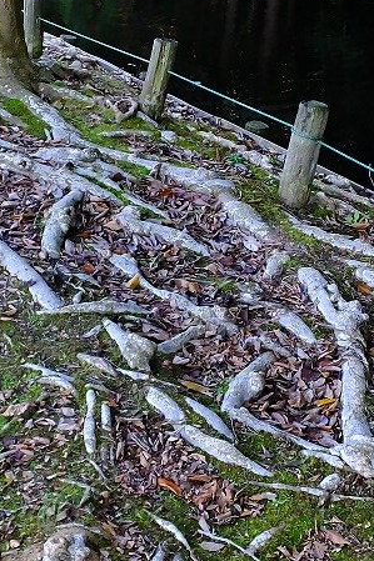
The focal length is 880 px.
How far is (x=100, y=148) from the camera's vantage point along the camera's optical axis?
22.2 ft

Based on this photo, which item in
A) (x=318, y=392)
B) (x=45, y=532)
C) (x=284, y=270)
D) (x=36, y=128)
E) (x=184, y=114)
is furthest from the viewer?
(x=184, y=114)

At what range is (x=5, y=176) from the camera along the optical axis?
6049 millimetres

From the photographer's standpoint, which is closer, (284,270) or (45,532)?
(45,532)

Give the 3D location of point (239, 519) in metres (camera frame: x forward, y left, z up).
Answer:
(3.69, -0.21, -0.98)

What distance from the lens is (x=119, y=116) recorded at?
7.61 metres

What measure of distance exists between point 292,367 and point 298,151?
2247 millimetres

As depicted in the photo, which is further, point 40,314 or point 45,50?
point 45,50

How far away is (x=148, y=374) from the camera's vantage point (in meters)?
4.31

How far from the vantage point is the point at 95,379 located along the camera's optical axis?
423cm

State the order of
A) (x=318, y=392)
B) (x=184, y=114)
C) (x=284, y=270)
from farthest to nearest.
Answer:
(x=184, y=114) → (x=284, y=270) → (x=318, y=392)

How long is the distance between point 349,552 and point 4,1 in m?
5.57

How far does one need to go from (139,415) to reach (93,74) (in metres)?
5.58

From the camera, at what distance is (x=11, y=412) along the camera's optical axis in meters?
4.07

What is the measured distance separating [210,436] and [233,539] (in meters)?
0.50

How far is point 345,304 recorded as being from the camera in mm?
5028

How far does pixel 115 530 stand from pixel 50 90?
5104mm

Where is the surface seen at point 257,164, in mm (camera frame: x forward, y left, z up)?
(7377, -586, 981)

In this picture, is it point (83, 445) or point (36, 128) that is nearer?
point (83, 445)

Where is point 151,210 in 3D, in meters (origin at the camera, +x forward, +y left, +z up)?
(5.90, 0.24, 0.48)

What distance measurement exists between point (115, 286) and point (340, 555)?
6.93ft

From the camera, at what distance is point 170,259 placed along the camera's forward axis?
543cm

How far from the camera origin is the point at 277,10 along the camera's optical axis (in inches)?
646
